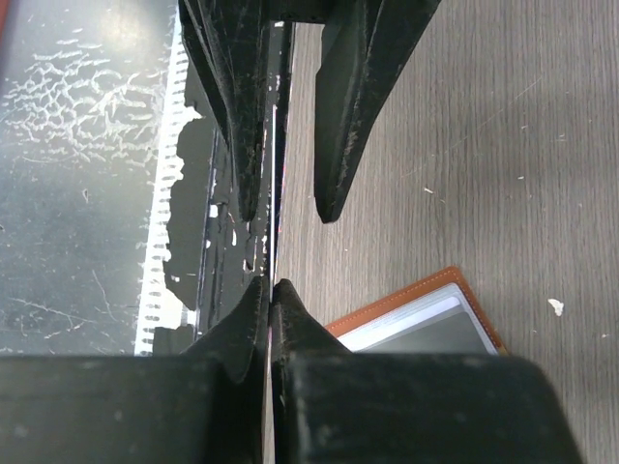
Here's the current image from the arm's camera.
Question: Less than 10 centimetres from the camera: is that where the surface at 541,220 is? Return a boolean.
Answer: False

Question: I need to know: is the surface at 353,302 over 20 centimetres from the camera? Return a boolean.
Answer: True

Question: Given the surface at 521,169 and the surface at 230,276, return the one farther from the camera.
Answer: That would be the surface at 230,276.

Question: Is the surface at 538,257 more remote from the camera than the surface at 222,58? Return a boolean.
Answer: True

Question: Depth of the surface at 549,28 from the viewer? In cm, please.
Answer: Roughly 29.1 centimetres.

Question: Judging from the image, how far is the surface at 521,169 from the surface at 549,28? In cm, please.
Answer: Just about 9.8 centimetres.

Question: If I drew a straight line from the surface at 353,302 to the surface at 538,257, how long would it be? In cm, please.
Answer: Approximately 12.1 centimetres.

